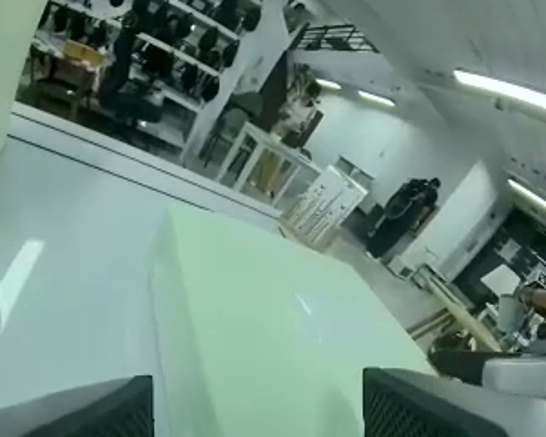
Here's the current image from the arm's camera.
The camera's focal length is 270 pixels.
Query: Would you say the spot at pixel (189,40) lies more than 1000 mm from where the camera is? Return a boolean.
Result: True
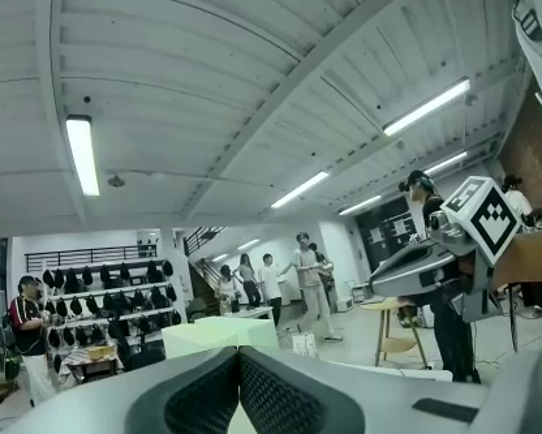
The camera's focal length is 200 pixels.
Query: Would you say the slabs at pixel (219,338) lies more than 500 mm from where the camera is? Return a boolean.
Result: False
